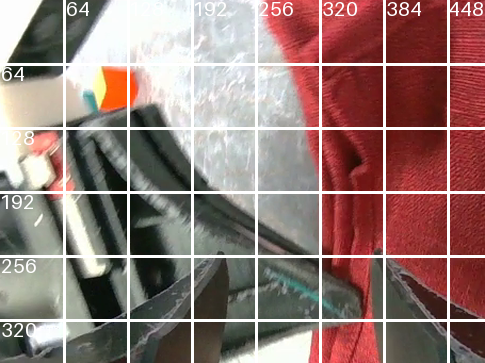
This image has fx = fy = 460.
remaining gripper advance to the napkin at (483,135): 2.8 centimetres
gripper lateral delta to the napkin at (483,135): Right: 5.8 centimetres
